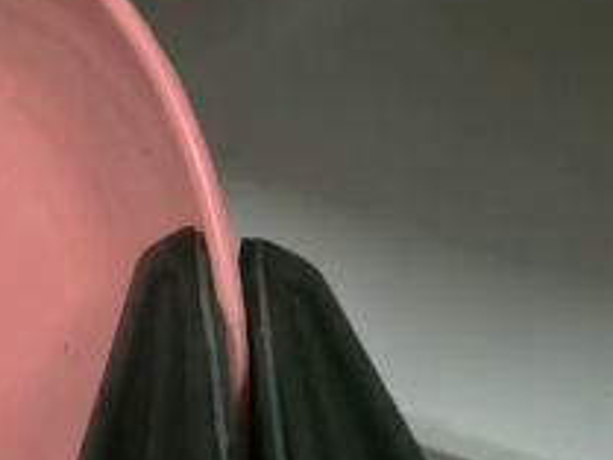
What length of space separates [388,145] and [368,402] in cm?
35.0

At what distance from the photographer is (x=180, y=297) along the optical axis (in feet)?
0.31

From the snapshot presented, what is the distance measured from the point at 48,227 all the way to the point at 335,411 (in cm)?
6.3

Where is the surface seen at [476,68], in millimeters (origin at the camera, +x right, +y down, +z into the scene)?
(75, -73, 461)

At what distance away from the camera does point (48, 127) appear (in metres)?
0.13

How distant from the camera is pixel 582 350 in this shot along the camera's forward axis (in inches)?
14.48

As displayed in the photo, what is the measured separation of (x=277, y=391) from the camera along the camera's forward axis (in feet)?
0.29

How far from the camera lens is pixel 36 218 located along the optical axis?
135 millimetres

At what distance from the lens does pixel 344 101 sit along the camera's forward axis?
0.45m

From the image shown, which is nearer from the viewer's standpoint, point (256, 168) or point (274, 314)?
point (274, 314)

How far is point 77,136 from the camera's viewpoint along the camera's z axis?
0.13 m

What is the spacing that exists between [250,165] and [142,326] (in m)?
0.33

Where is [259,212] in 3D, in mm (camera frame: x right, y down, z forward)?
(-21, -7, 405)

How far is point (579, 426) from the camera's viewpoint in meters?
0.35

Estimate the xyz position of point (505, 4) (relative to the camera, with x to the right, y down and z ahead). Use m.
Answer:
(0.092, -0.107, 0.487)

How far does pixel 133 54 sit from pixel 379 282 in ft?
0.92

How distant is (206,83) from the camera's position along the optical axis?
45.2 centimetres

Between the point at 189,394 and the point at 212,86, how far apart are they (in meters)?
0.38

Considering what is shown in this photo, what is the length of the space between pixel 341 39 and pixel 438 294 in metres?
0.15

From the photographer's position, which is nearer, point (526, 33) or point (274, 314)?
point (274, 314)
